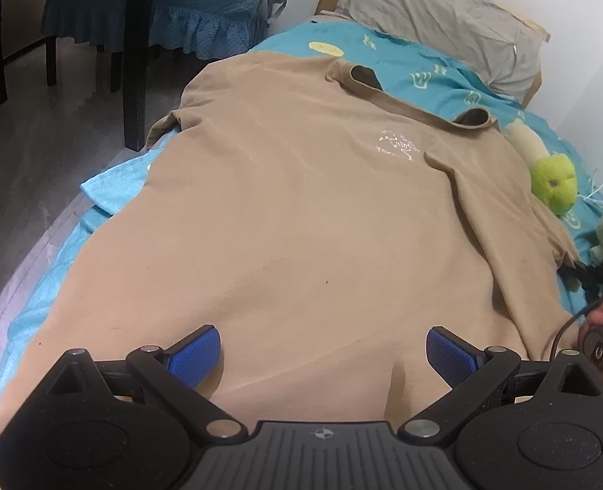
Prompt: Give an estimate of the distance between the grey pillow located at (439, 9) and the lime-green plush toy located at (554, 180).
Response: That's roughly 66.4 centimeters.

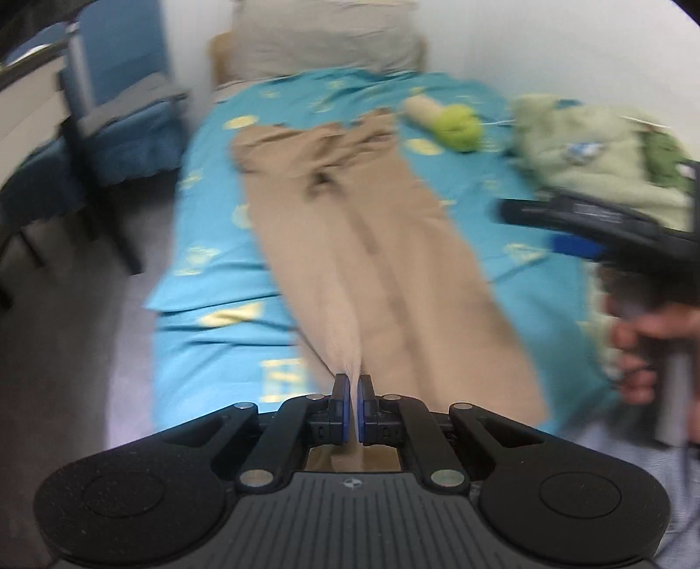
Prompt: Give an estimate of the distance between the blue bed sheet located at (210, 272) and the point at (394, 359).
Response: That's roughly 24.3 centimeters.

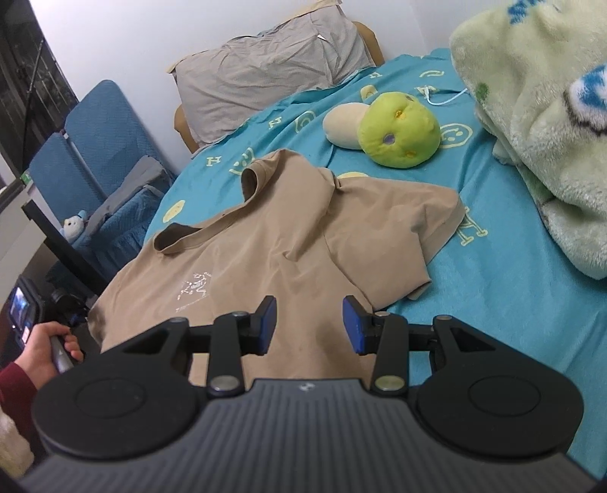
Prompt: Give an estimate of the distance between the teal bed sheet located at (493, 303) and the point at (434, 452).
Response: That's roughly 20.3 centimeters.

